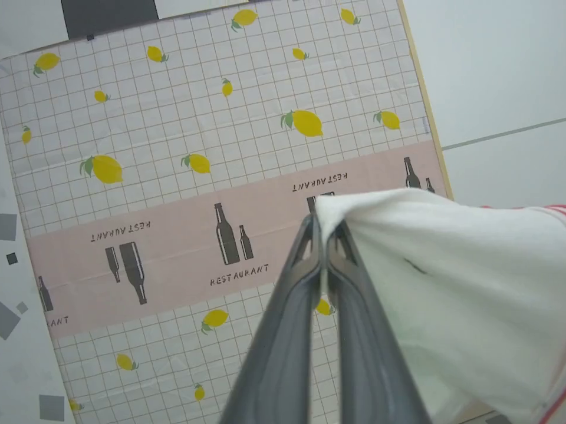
Distance from the wall panel @ column 537, row 67 to the spot at column 408, row 37?
(A) 57 centimetres (B) 123 centimetres
Answer: A
What's the 3D distance the spot at column 28, row 112 to the spot at column 312, row 157?
(A) 20 centimetres (B) 41 centimetres (C) 182 centimetres (D) 86 centimetres
Answer: D
what's the real distance the spot at column 199, row 386 to the spot at column 505, row 24
(A) 759 centimetres (B) 164 centimetres (C) 456 centimetres (D) 274 centimetres
Answer: B
Along the viewing direction, how far away is the wall panel @ column 537, row 67?
(A) 17 centimetres (B) 96 centimetres (C) 30 centimetres (D) 53 centimetres
Answer: B
Depth of the spot at column 449, row 162 from the viewer?
(A) 30 centimetres (B) 66 centimetres (C) 99 centimetres (D) 45 centimetres
Answer: C
Estimate, in the real 3D scene, the distance from the spot at column 449, row 162 to the spot at column 183, row 353.
(A) 109 centimetres (B) 62 centimetres
Answer: A
